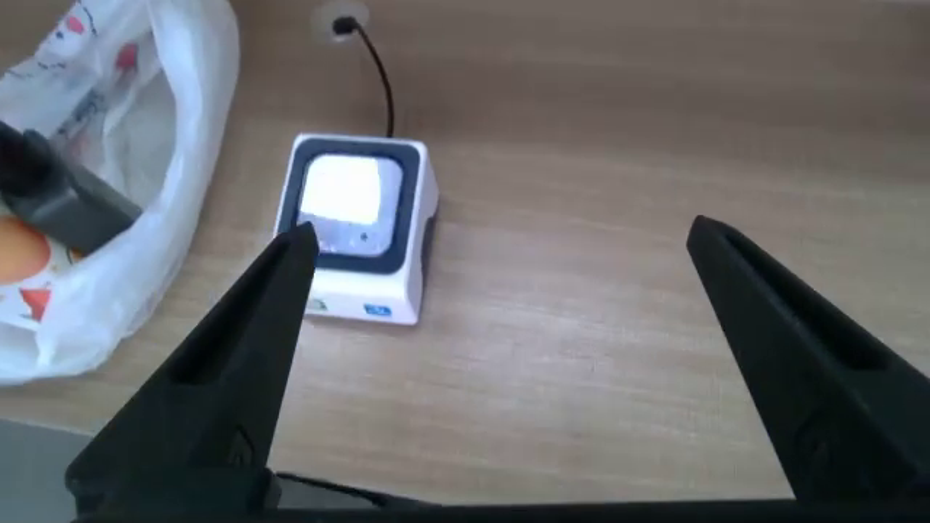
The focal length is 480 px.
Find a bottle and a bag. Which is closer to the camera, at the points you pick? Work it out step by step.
Bottle: at (55, 196), depth ≈ 28.9 cm
Bag: at (121, 89), depth ≈ 43.1 cm
Comparison: 28.9 < 43.1
Closer to the camera: bottle
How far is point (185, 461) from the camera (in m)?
0.063
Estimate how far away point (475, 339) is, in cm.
34.4
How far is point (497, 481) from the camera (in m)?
0.303
